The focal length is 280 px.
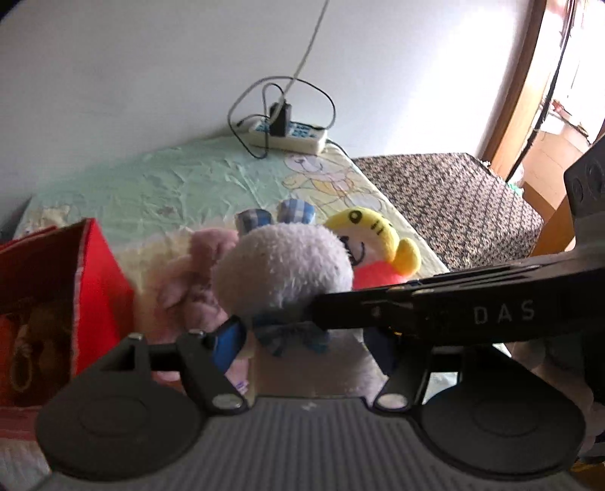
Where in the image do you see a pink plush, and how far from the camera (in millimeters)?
(192, 280), 237 millimeters

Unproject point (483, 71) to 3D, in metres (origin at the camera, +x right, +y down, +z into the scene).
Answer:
(0.648, -0.671, 0.745)

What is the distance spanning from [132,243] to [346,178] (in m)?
0.399

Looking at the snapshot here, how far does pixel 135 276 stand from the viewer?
32.8 centimetres

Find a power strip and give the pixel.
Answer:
(290, 136)

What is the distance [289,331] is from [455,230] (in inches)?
26.21

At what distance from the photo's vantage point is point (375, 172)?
0.804 metres

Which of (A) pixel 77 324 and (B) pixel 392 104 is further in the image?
(B) pixel 392 104

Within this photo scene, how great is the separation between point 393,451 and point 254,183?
1.607ft

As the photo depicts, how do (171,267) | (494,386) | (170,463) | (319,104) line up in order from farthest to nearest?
(319,104) → (171,267) → (494,386) → (170,463)

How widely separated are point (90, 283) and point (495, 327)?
27.7 cm

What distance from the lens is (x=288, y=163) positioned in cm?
54.4

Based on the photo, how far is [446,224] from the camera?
681 mm

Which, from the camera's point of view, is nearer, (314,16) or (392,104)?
(314,16)

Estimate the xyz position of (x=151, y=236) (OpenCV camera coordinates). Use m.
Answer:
(-0.246, -0.021, 0.381)

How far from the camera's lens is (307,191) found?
1.601 ft

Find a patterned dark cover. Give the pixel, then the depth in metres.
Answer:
[454, 204], 0.751 metres

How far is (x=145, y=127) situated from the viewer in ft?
1.650

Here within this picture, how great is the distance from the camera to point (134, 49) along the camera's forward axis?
0.365m

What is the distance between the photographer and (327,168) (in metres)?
0.545
